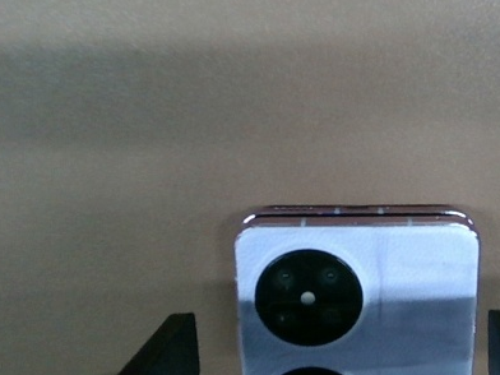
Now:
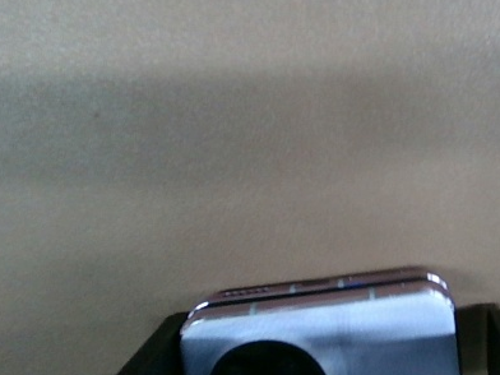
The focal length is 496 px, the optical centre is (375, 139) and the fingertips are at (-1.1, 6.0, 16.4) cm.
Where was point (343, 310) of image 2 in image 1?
[383, 232]
